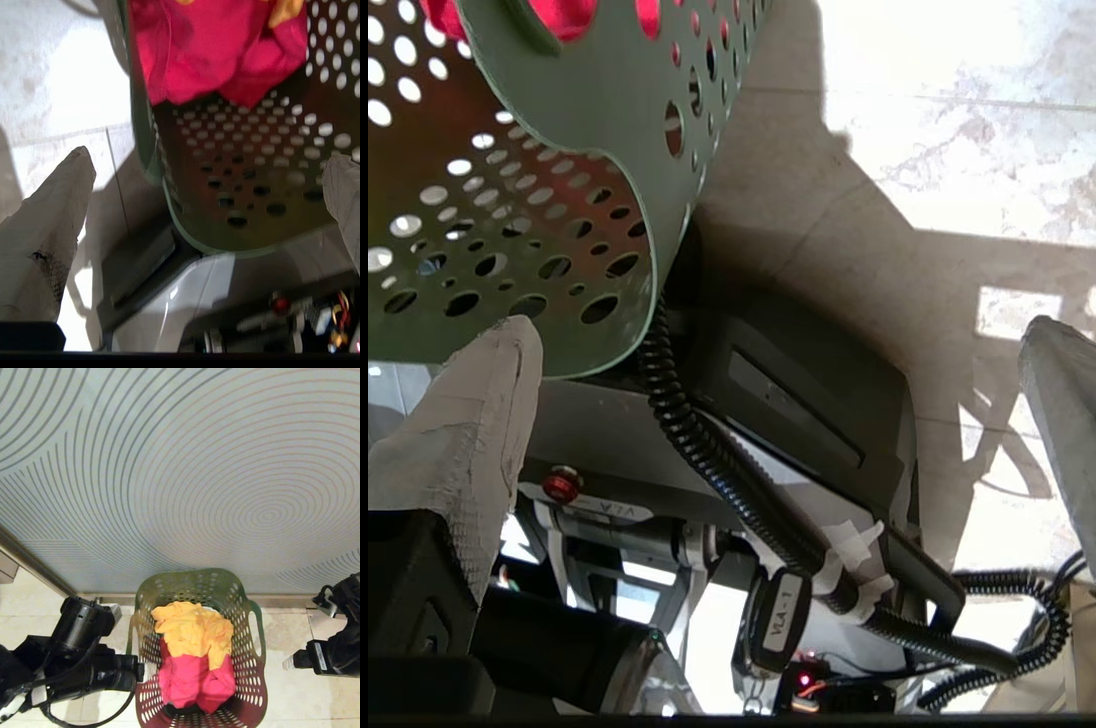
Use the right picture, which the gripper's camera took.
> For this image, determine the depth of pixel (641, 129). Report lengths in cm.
20.0 centimetres
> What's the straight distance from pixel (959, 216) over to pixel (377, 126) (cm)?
41.6 centimetres
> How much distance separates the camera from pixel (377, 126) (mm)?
402 millimetres
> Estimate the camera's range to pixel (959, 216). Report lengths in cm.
50.7 centimetres
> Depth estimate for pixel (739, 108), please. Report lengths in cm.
49.3 centimetres
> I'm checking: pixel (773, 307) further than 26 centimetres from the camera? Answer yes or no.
Yes
